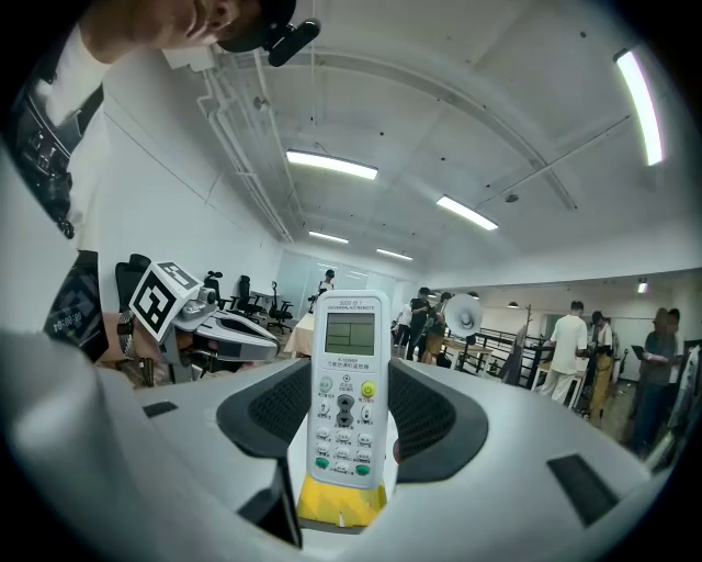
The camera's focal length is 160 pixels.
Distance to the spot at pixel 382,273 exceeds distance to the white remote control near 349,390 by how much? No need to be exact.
roughly 20 ft

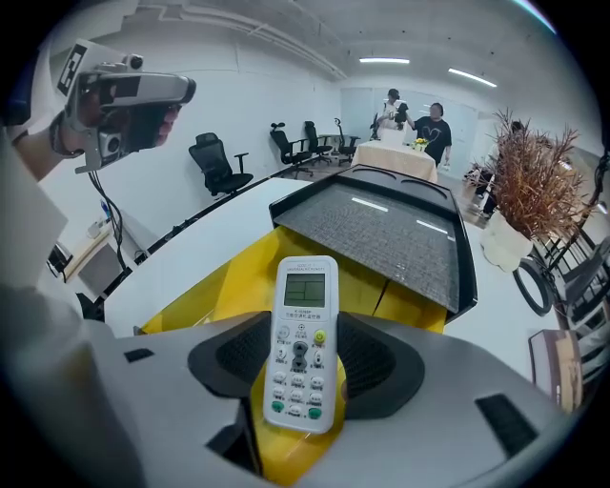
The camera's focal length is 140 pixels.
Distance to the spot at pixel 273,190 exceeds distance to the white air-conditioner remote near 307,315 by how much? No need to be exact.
roughly 1 ft

